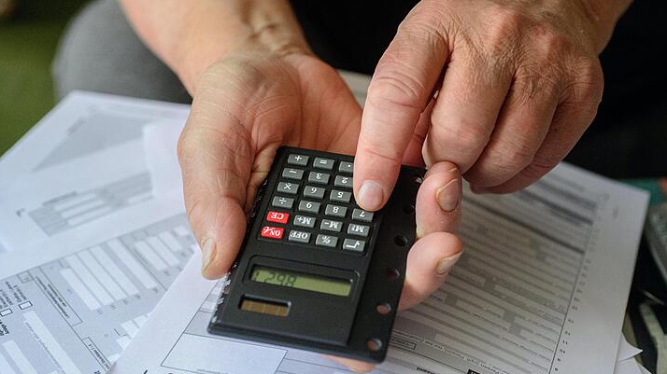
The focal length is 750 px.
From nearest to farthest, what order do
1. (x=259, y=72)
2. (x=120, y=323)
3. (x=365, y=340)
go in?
1. (x=365, y=340)
2. (x=120, y=323)
3. (x=259, y=72)

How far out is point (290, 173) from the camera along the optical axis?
0.54 metres

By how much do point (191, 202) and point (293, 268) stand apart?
0.31 feet

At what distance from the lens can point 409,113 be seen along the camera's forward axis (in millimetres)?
477

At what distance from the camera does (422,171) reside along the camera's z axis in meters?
0.53

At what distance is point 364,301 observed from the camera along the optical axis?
17.7 inches

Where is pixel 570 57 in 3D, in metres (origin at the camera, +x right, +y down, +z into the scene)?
(0.17, -0.09, 0.52)

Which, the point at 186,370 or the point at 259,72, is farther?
the point at 259,72

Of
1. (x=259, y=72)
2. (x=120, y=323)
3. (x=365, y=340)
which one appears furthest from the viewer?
(x=259, y=72)

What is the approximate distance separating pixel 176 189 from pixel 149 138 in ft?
0.30

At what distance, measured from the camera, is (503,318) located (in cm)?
54

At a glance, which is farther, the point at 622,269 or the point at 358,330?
the point at 622,269

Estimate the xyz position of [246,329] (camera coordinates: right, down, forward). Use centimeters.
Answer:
(-5, 8, 43)

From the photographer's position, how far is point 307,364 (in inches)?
18.8

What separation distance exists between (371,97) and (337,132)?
5.7 inches

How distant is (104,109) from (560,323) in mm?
492

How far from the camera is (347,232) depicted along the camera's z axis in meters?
0.49

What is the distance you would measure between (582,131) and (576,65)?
0.17ft

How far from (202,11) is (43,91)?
646mm

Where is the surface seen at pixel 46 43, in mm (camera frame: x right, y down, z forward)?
(-510, -256, 1327)

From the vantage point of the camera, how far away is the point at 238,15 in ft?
2.35

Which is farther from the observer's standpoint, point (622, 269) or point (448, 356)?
point (622, 269)

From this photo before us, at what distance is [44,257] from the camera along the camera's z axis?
58 cm
